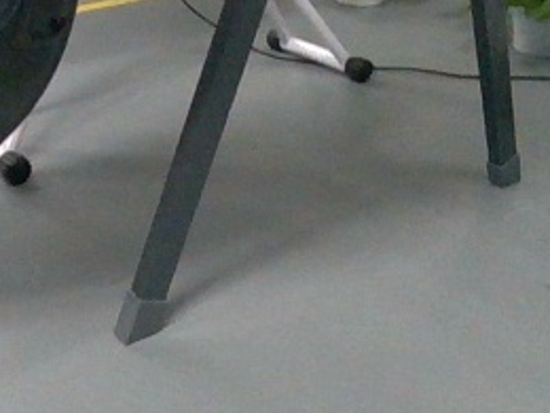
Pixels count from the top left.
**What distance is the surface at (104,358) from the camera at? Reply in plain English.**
Maybe 37.3 inches.

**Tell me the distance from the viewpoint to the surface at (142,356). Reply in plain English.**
Maybe 37.7 inches.

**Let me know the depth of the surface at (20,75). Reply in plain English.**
I'd say 28.7 inches.

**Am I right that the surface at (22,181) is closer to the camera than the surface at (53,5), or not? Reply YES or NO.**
NO

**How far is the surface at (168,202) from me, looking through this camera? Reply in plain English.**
35.8 inches or so.

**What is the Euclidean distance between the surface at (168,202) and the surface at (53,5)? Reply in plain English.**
That's roughly 10.5 inches.

